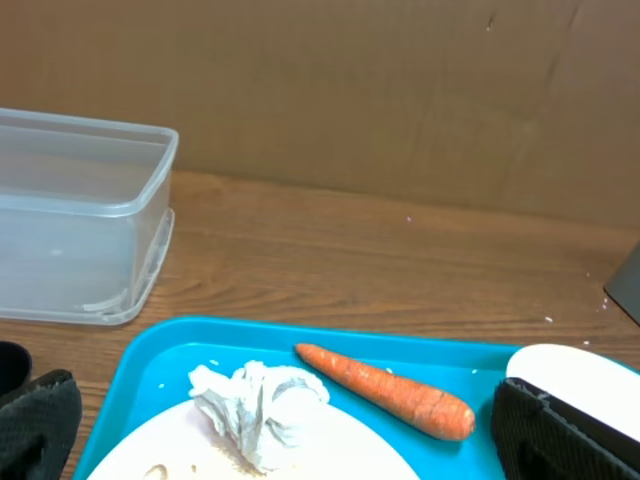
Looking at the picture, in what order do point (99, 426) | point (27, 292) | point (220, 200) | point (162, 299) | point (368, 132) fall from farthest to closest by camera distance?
point (368, 132) > point (220, 200) > point (162, 299) > point (27, 292) > point (99, 426)

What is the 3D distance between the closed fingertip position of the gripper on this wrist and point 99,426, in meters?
0.19

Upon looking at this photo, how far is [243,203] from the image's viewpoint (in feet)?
1.78

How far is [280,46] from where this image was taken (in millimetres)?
527

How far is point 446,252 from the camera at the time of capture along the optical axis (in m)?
0.53

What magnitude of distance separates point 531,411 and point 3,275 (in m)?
0.33

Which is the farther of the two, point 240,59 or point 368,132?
point 368,132

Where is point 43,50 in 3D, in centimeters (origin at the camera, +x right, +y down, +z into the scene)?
(-34.1, -23.5, 50.6)

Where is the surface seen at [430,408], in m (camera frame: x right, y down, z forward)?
(0.069, 0.107, 0.279)

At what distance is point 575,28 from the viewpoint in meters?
0.55

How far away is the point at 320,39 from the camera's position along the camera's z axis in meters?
0.53

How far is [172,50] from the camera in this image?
51.9cm

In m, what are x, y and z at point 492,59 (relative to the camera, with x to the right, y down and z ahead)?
(0.214, -0.226, 0.555)

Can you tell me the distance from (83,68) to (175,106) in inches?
4.71

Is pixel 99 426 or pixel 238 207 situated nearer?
pixel 99 426

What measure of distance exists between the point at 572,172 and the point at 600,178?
1.74 inches

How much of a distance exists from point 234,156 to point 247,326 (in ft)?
1.08

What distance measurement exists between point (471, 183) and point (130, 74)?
488mm

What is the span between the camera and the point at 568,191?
65.9 cm

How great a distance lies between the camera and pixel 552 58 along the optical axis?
0.56 metres

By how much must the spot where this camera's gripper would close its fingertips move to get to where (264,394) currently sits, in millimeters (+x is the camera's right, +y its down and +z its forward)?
(-23, 51, 141)

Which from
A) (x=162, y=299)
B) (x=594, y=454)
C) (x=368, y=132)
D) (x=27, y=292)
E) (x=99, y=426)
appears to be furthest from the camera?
(x=368, y=132)

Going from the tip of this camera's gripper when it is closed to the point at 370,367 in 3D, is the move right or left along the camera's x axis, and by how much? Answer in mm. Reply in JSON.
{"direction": "right", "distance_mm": 43}

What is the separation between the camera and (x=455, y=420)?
0.27 meters

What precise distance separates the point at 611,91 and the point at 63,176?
0.67 meters

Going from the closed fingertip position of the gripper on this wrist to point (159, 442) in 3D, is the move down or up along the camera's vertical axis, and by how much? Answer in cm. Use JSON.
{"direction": "down", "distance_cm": 8.0}

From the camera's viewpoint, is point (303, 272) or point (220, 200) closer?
point (303, 272)
